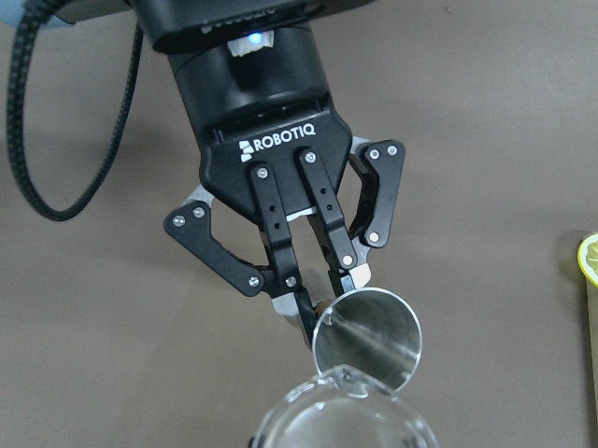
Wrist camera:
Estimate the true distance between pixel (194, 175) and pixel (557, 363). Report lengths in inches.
Approx. 14.5 inches

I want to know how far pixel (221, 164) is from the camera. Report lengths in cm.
Approx. 19.8 centimetres

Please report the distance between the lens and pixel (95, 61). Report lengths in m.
Approx. 0.447 metres

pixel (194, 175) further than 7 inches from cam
Yes

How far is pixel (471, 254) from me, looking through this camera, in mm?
Approx. 408 millimetres

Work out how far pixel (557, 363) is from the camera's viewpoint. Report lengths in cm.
Approx. 37.8 centimetres

